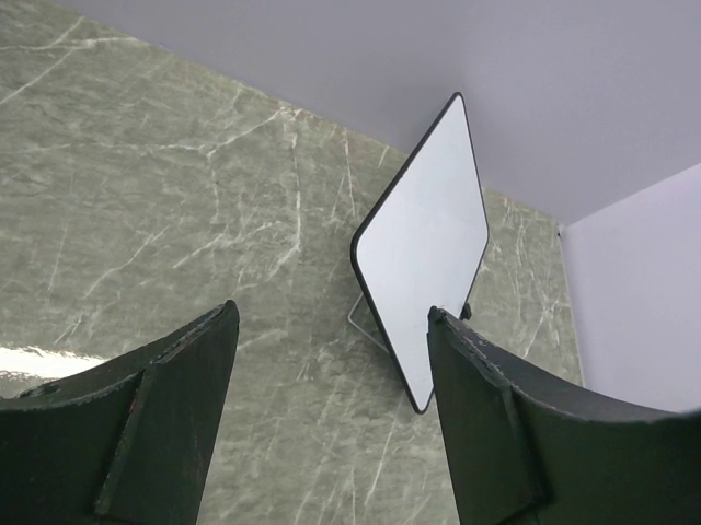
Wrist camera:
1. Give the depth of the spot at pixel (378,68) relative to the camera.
Approx. 66.7 cm.
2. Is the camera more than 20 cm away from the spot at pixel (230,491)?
Yes.
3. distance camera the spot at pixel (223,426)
Approx. 50.0 cm.
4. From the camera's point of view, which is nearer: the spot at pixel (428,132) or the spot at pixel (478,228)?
The spot at pixel (428,132).
